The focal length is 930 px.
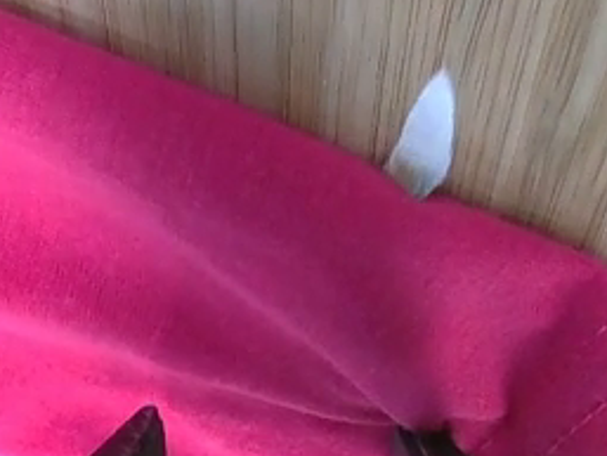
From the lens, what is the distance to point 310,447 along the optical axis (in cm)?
15.1

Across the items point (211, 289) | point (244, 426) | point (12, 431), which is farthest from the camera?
point (12, 431)

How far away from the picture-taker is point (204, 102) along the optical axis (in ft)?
0.365

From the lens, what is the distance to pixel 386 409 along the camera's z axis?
133mm

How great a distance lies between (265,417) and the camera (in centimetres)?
14.9

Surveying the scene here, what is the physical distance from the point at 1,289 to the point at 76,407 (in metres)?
0.034

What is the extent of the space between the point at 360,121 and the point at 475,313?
3.0 cm

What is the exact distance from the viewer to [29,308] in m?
0.143

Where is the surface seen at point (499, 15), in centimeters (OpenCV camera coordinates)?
(1.9, -2.0, 9.1)

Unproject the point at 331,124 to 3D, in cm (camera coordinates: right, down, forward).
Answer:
(0.3, -1.2, 10.8)

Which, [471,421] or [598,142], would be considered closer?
[598,142]

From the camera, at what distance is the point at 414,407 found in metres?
0.131

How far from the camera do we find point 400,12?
95 mm

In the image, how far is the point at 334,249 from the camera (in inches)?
4.66

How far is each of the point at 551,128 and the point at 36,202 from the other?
72 millimetres

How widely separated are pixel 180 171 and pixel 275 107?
1.6cm

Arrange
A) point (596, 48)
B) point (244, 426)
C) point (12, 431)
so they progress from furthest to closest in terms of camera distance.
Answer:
1. point (12, 431)
2. point (244, 426)
3. point (596, 48)

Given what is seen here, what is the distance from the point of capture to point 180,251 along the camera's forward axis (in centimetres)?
12.6

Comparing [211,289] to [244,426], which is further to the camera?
[244,426]

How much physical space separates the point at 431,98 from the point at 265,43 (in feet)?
0.062

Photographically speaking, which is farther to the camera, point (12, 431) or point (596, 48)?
point (12, 431)

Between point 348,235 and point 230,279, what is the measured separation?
0.020 metres

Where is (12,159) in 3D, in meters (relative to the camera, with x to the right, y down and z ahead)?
(-0.039, -0.009, 0.126)
